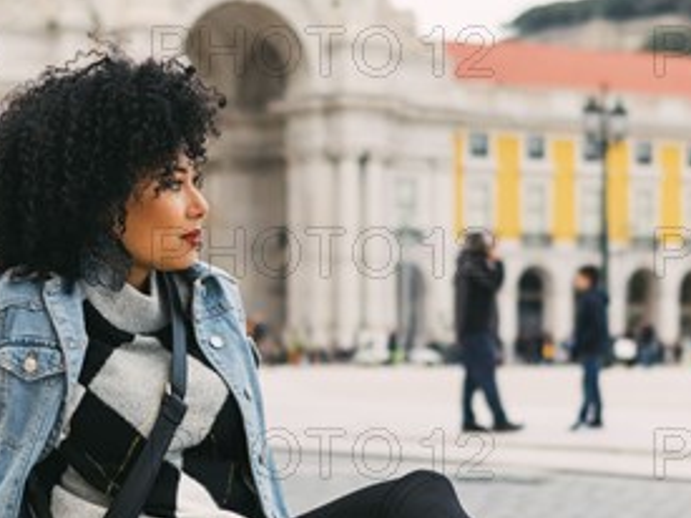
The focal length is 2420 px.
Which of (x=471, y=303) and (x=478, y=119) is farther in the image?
(x=478, y=119)

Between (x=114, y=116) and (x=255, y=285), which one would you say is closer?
(x=114, y=116)

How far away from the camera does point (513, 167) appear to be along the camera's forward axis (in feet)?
230

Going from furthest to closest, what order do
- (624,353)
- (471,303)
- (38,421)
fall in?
(624,353) > (471,303) > (38,421)

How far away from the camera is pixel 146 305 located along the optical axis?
3.52 meters

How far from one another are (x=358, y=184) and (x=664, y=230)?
12504mm

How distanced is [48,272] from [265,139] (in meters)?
62.7

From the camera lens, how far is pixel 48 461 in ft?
11.2

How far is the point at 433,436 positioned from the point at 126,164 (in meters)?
13.0

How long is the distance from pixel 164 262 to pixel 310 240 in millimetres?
59901

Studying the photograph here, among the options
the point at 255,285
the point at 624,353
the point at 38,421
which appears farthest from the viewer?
the point at 255,285

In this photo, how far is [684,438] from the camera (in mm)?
16366

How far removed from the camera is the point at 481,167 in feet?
227

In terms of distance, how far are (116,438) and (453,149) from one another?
213 ft

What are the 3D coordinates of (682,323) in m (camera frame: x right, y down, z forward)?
(10.35, 1.97, 74.08)

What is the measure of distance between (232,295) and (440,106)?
211 ft

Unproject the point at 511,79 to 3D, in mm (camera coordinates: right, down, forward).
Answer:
(5015, -5431, 73138)

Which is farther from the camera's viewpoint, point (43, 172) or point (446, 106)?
point (446, 106)

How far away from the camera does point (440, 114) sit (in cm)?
6765

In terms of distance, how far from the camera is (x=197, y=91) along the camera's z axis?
11.8 feet

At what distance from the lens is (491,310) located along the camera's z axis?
16.9m

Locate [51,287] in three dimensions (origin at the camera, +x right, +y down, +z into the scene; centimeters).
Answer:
(-42, 4, 346)

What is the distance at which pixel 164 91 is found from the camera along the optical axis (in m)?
3.53
